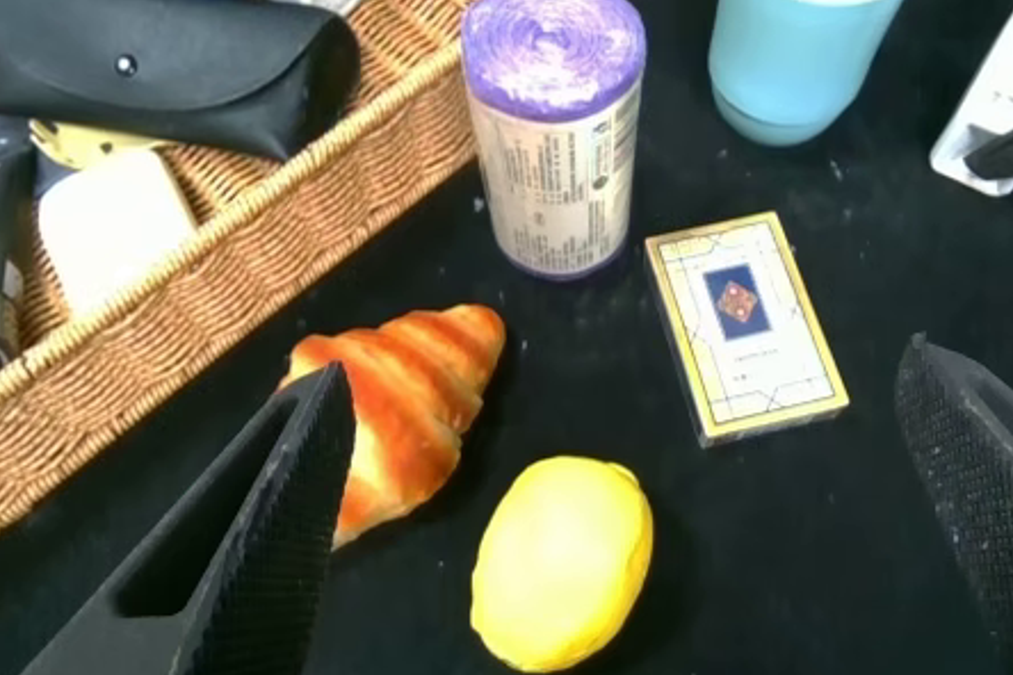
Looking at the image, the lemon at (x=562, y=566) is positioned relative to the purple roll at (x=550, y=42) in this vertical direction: down.
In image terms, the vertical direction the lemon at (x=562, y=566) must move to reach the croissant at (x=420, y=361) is up.
